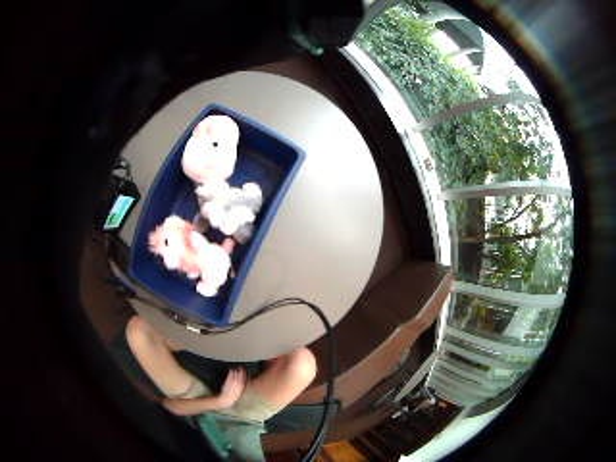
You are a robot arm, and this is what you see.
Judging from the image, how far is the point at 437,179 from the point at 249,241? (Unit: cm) 156.9 cm
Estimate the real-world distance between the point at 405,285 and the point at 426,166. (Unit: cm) 96.7 cm
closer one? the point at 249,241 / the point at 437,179 the point at 249,241
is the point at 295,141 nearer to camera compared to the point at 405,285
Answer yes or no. yes
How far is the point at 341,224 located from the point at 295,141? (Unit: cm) 26.7 cm
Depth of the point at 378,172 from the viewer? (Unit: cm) 111.7 cm
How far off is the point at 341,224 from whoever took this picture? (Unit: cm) 41.7 cm
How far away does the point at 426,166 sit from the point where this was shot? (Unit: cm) 94.9 cm
